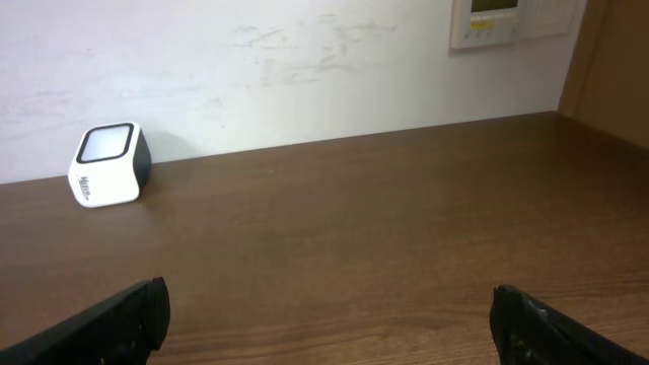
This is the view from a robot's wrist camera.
> Let me know the depth of the point at (24, 98).
53.4 cm.
> The point at (159, 142): less than 20 cm from camera? True or false?
False.
> Estimate, in the real 3D scene, the distance from the point at (516, 346) to the point at (124, 149).
54.9 cm.
> Judging by depth only, is the point at (124, 149) nearer to the viewer than the point at (579, 100)? True or false?
True.
> How far is the point at (516, 346) from me, looking through this camera?
8.2 cm.
> How far off is the point at (312, 58) from whoever took this picture?
56.0 cm.
> In this picture, how far from the camera is the point at (364, 16)?
53.9 cm.
